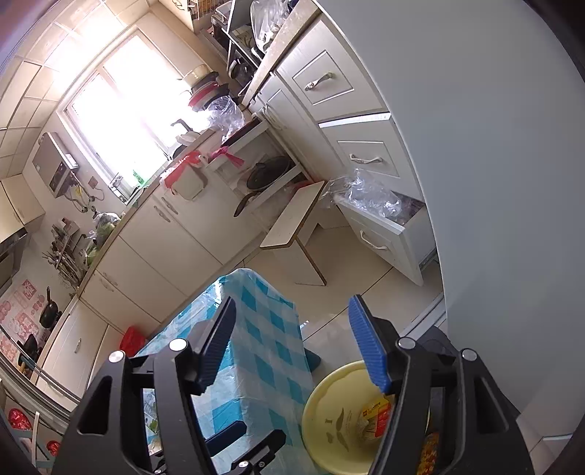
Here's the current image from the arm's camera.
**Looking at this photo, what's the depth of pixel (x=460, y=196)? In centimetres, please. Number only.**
14.8

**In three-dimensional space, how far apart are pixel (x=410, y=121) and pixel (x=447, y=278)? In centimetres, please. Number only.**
21.9

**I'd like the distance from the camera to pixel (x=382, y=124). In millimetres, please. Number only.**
363

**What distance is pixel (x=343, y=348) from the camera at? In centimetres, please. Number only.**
65.0

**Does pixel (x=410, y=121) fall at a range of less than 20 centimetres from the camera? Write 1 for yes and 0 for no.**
1

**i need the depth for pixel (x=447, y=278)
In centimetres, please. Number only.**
25.4

